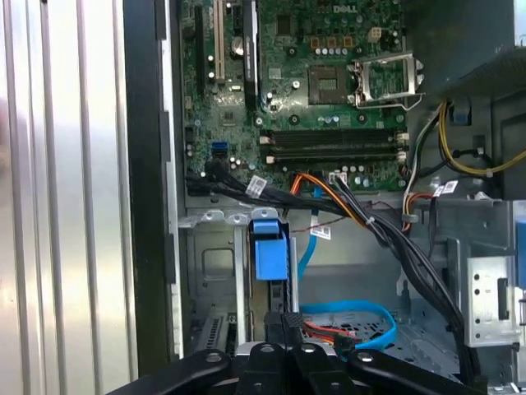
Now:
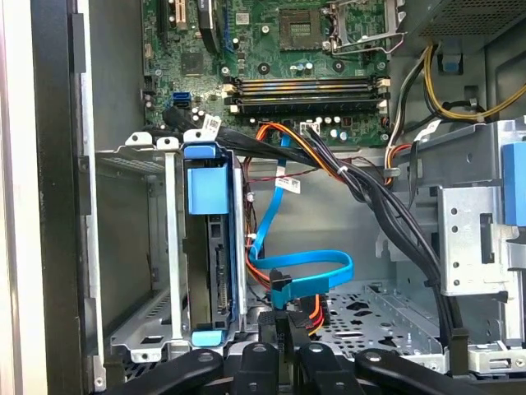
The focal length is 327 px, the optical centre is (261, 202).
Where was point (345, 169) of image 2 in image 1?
[372, 220]
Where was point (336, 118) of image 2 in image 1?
[360, 167]
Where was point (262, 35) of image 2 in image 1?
[293, 89]
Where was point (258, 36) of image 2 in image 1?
[289, 90]
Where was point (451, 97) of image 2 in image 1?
[461, 145]
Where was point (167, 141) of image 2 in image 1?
[237, 218]
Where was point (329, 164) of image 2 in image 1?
[358, 215]
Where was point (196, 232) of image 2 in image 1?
[259, 292]
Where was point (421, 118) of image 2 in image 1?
[434, 165]
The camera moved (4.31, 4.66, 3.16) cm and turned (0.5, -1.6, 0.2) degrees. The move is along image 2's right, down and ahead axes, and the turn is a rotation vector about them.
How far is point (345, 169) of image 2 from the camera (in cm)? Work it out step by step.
Same point in image 1: (372, 220)
Lens distortion: small
With the camera's turn undone = (372, 220) rotated by (-0.5, 1.6, -0.2) degrees = (382, 223)
Parallax in y = 223 - 169 = 54 px
Pixels from centre = 223 - 202 = 21 px
Depth = (focal length · move down - pixels from centre · move ahead) / parallax = (327 · 4.66 - 21 · 3.16) / 54 = (1523.82 - 66.36) / 54 = 1457.46 / 54 = 27.0 cm
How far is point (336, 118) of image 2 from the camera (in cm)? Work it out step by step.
Same point in image 1: (360, 167)
Lens distortion: small
With the camera's turn undone = (360, 167) rotated by (-0.5, 1.6, -0.2) degrees = (370, 169)
Parallax in y = 169 - 118 = 51 px
Pixels from centre = 169 - 202 = -33 px
Depth = (focal length · move down - pixels from centre · move ahead) / parallax = (327 · 4.66 - (-33) · 3.16) / 51 = (1523.82 - (-104.28)) / 51 = 1628.1 / 51 = 31.9 cm
